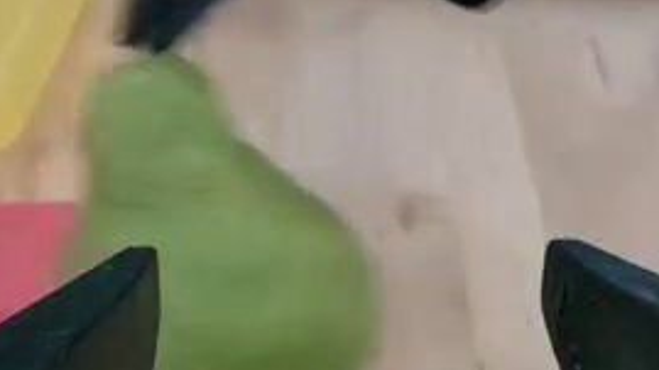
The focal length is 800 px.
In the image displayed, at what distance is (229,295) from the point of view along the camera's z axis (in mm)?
158

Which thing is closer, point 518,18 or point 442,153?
point 442,153

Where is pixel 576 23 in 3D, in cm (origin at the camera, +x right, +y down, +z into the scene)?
(16.6, -11.0, 54.1)

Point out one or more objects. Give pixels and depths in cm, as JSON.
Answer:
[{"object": "green pear", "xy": [209, 258], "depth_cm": 16.1}]

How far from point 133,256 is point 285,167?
333mm

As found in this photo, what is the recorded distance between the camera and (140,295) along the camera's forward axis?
3.72 inches

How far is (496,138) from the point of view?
1.520ft

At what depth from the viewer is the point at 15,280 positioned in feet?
1.139

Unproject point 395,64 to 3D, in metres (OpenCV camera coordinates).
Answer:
(0.040, -0.075, 0.496)

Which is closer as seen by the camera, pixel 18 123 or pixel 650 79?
pixel 18 123

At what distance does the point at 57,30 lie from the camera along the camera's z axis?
455mm

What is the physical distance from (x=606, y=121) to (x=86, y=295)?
441 millimetres

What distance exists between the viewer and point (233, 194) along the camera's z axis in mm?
168

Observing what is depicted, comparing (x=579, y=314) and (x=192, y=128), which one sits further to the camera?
(x=192, y=128)

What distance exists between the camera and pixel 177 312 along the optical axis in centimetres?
15.5

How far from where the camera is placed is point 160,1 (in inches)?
7.48

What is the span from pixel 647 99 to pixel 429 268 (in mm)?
198

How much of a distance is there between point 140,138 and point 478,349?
0.247 meters
